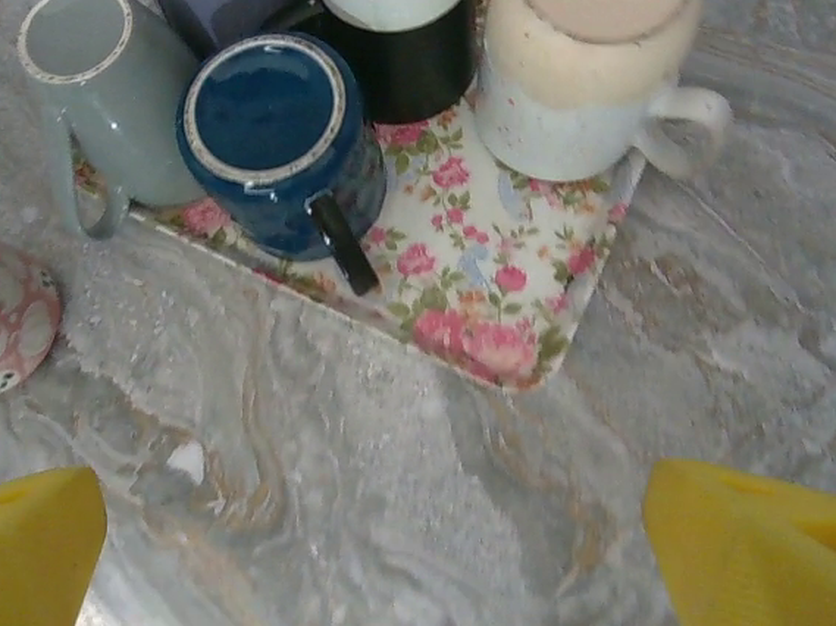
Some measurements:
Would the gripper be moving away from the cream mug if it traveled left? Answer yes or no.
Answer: Yes
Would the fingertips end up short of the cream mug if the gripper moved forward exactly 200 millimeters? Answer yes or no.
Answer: No
